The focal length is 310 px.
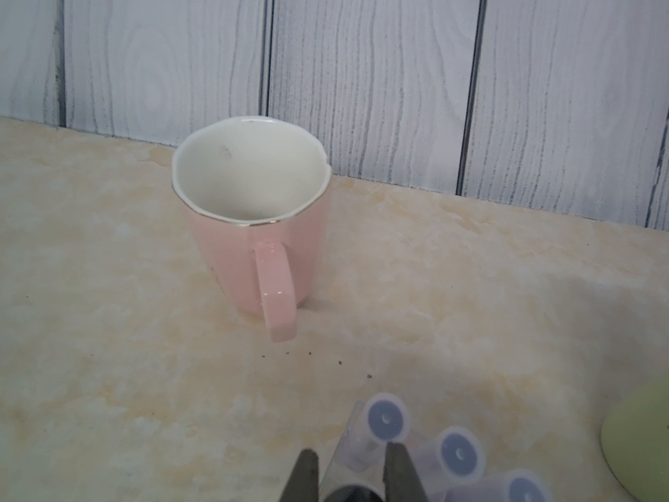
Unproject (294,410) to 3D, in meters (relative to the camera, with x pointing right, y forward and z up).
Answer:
(-0.026, 0.198, -0.098)

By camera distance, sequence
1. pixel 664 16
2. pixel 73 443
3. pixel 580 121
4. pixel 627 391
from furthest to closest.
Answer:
pixel 580 121, pixel 664 16, pixel 627 391, pixel 73 443

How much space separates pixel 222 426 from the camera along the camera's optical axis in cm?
19.0

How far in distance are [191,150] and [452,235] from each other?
0.24 m

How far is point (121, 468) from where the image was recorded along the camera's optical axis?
0.17 meters

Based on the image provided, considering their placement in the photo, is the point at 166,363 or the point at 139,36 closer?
the point at 166,363

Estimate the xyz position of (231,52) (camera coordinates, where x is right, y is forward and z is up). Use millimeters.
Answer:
(-93, 301, 166)

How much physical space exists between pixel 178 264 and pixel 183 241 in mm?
24

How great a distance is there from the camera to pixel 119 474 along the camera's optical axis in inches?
6.73

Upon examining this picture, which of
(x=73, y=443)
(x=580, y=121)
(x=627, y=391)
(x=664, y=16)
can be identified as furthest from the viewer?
(x=580, y=121)

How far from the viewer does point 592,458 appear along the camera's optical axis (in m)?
0.19

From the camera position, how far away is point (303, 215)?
0.16 m

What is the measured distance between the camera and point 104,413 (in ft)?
0.62

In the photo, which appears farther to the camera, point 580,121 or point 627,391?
point 580,121

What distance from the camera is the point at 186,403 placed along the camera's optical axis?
0.20 metres

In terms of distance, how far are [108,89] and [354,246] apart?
29.2 cm

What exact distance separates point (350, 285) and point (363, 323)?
0.113ft

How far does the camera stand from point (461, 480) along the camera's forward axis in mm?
96

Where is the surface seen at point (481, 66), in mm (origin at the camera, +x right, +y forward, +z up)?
(130, 282, 149)

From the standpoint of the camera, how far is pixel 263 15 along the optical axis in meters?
0.28

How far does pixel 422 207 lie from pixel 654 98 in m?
0.22

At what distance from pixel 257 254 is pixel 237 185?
69mm

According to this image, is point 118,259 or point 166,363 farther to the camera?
point 118,259
